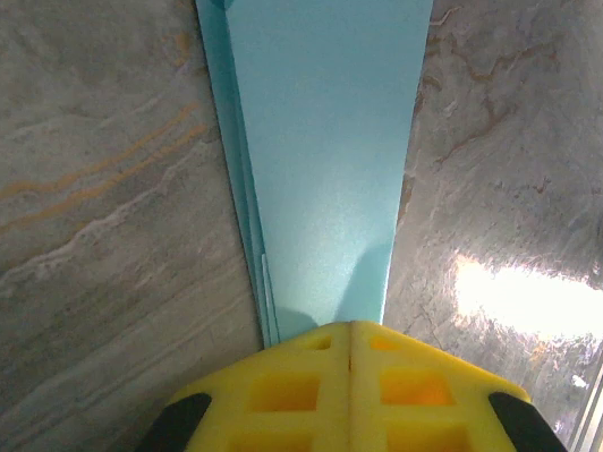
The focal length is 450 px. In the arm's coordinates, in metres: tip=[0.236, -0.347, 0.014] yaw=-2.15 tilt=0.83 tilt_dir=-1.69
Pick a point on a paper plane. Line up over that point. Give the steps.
Paper plane: at (329, 112)
Spot straight below the gripper: (333, 341)
Offset right in the image ~ -0.003 m
Offset up in the image ~ 0.048 m
Image right, in the arm's axes = (cos(yaw), sin(yaw)) = (cos(-2.15), sin(-2.15)) = (-0.547, -0.837)
Image up, in the arm's axes = (-sin(yaw), cos(yaw)) = (0.837, -0.547)
Move = offset right * image right + offset up * image up = -0.003 * (-0.547, -0.837) + 0.048 * (0.837, -0.547) = (0.042, -0.024) m
Target = tip + move = (0.236, -0.347) + (0.042, -0.024) = (0.278, -0.371) m
Length of the move = sqrt(0.042**2 + (-0.024)**2) = 0.048 m
Lined up to begin with (within 0.02 m)? 0.048 >= 0.02, so no
